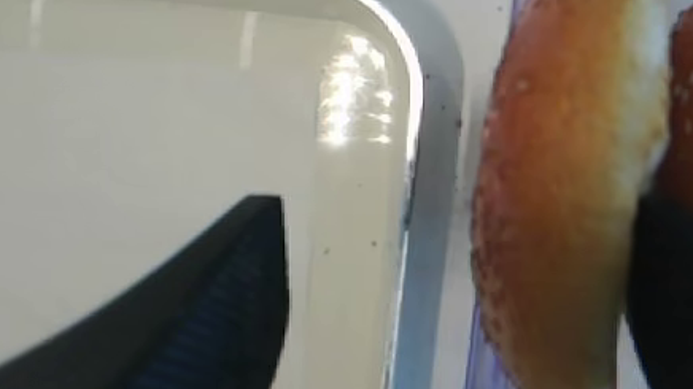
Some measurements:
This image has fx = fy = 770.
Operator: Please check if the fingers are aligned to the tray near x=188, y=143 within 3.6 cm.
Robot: no
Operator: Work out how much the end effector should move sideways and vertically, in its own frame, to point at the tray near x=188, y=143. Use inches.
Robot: Left by 3.1 in, down by 1.2 in.
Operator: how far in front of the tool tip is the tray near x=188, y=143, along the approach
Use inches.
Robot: About 3.9 in.
